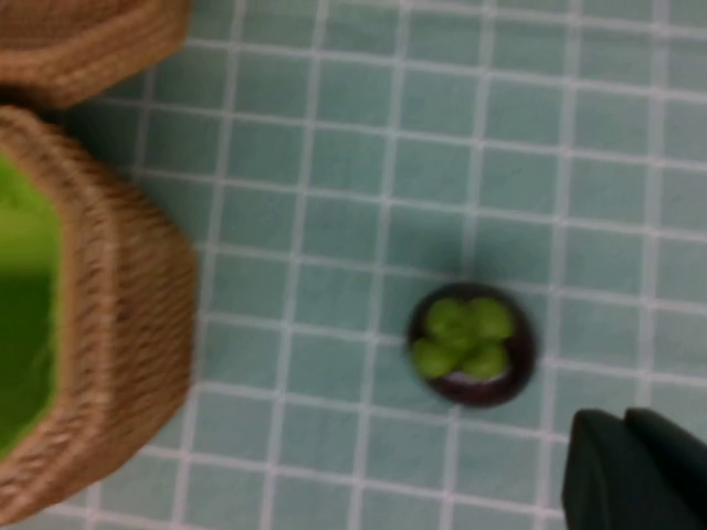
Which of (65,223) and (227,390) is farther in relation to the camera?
(227,390)

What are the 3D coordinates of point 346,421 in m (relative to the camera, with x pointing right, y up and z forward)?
(-0.003, -0.077, 0.363)

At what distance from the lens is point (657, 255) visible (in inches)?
14.37

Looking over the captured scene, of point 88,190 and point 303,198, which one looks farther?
point 303,198

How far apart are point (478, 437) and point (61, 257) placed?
22.5 centimetres

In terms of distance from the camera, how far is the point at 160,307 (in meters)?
0.321

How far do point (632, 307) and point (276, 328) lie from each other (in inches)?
7.58

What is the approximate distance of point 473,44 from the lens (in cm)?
38.8

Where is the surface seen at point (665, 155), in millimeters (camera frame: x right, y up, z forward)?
(173, 69, 373)

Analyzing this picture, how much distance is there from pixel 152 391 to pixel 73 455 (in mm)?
62

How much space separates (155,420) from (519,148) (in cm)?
24.3

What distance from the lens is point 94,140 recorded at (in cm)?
39.0

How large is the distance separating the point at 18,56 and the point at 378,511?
10.92 inches

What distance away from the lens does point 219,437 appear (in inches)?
14.45

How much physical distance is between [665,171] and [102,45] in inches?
11.65

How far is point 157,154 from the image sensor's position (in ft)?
1.272

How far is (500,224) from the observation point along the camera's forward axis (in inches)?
14.64

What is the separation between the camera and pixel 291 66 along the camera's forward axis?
1.281ft

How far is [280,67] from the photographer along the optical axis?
15.39 inches

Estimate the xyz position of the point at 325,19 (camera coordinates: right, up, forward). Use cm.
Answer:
(-1.5, 15.2, 39.4)

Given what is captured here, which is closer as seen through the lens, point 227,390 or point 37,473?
point 37,473
